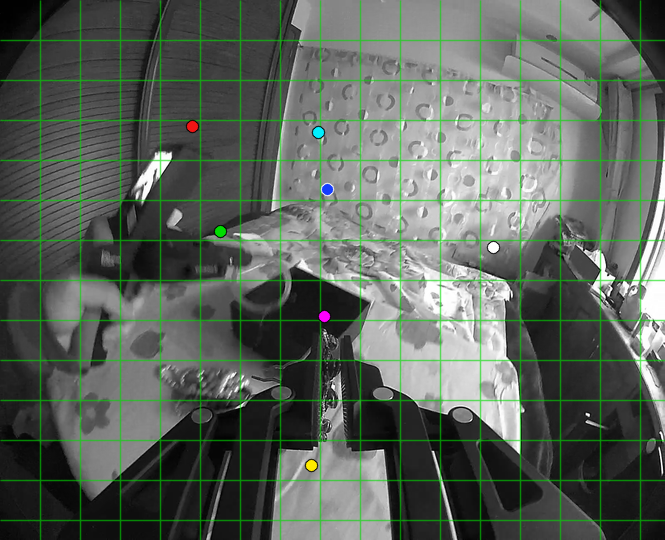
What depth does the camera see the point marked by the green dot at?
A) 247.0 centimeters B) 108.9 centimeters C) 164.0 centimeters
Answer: B
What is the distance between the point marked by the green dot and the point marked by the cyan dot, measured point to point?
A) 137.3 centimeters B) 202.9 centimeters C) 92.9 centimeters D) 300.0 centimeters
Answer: A
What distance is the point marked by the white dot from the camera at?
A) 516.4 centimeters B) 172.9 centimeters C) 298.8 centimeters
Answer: B
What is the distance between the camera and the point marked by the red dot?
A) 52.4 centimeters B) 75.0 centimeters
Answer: B
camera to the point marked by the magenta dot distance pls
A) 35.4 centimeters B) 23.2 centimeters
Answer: A
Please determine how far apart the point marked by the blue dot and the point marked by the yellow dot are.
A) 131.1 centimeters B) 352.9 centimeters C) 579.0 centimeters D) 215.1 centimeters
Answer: D
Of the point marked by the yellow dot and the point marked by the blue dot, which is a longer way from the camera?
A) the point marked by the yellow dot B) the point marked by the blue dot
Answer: B
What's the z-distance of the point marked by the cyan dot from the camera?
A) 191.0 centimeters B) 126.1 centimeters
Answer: A
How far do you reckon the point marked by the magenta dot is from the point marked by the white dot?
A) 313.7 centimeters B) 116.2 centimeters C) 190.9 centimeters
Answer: C
